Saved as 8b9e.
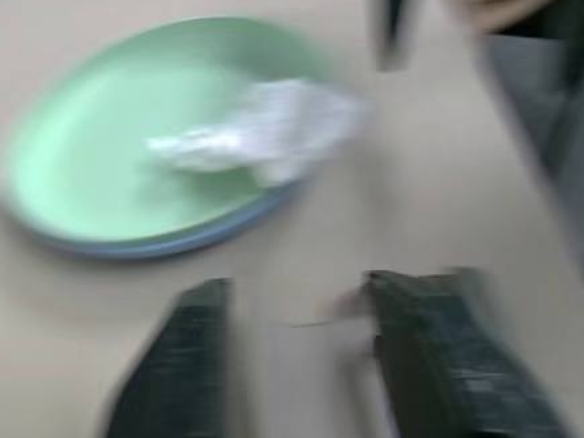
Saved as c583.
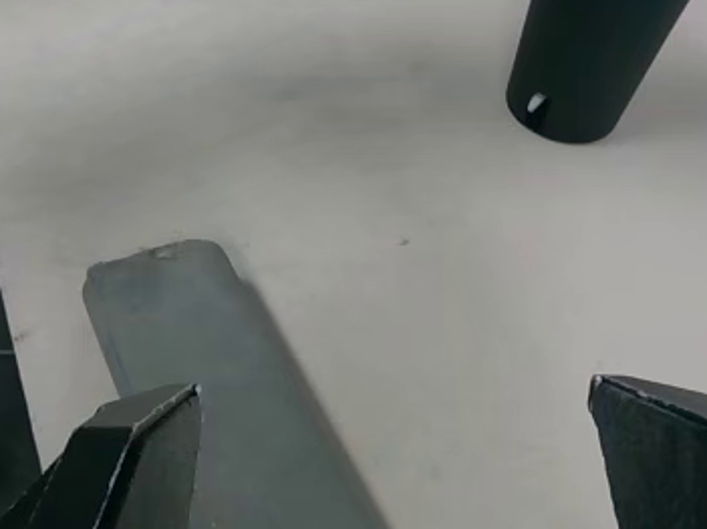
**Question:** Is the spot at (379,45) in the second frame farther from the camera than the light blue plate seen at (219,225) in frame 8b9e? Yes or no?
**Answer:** Yes.

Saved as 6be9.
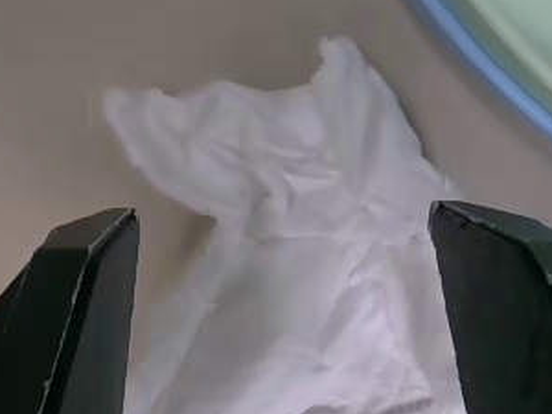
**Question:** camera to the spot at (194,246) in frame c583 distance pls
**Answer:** Approximately 30.8cm.

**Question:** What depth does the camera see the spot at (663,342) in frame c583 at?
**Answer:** Approximately 33.6cm.

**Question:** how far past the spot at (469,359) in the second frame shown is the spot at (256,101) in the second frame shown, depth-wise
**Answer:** Approximately 8.8cm.

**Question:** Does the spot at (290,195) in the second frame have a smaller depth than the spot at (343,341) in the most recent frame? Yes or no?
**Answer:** No.

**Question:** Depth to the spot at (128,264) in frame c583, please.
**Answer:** Approximately 29.7cm.

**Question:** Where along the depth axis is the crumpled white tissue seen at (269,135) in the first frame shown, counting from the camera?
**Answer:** Approximately 24.0cm.

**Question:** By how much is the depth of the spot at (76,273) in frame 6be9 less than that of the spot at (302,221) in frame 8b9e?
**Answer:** 19.8cm.

